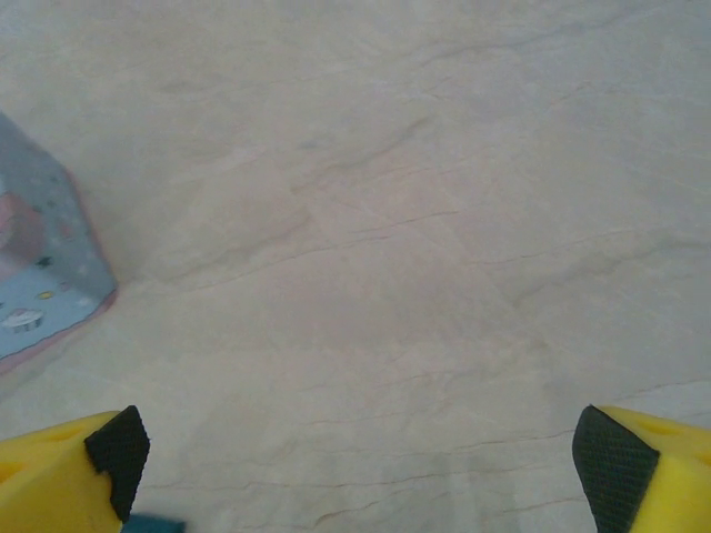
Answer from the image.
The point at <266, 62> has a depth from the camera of thirty-one centimetres.
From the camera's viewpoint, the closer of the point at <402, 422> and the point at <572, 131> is the point at <402, 422>.
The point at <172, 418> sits twenty-one centimetres from the camera.
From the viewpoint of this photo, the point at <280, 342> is twenty-two centimetres away.
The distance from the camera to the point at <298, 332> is twenty-two centimetres.
